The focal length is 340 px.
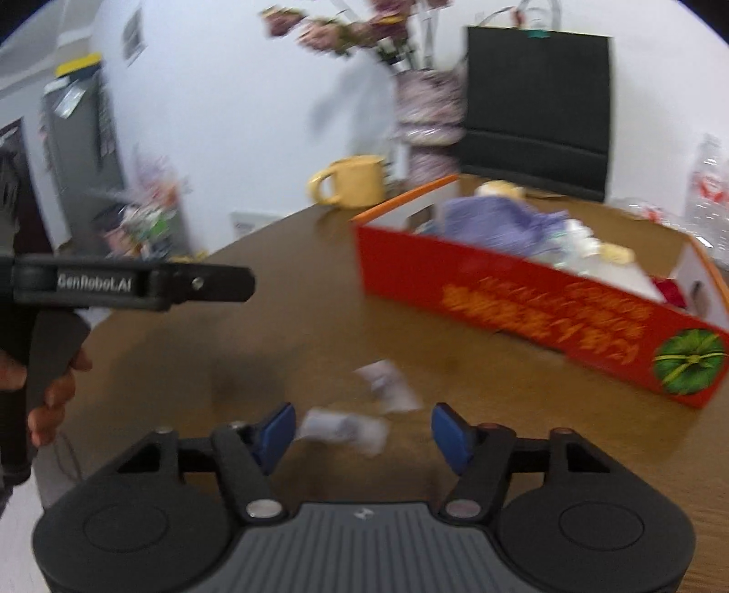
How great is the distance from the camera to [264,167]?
3.220ft

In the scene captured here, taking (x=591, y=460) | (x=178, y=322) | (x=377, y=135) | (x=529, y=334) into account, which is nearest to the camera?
(x=591, y=460)

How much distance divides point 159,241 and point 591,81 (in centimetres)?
181.8

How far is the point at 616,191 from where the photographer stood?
0.456 m

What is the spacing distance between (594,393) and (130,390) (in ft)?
1.163

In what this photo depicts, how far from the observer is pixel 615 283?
221 mm

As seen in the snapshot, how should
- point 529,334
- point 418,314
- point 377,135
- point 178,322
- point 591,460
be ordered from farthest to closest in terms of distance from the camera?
point 377,135 > point 178,322 > point 418,314 > point 529,334 > point 591,460

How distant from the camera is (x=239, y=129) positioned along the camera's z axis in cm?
95.3

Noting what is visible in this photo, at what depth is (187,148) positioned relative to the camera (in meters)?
1.188

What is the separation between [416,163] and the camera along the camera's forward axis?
579 mm

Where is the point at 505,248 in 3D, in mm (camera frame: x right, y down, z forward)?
(110, -63, 246)

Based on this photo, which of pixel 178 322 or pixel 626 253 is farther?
pixel 178 322

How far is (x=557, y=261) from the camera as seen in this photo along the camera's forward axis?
23.7 centimetres

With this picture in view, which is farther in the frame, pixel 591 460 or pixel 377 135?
pixel 377 135

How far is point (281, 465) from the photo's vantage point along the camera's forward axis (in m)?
0.175

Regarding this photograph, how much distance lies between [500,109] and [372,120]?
1.161ft

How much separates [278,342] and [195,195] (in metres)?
1.430

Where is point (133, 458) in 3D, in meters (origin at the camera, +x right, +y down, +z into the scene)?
(-0.058, 0.033, 0.066)

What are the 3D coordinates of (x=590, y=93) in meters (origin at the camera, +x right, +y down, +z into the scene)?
(0.330, -0.343, 0.321)

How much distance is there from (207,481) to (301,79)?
0.943 m

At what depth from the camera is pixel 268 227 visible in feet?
1.679

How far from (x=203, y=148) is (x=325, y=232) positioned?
107.5 centimetres
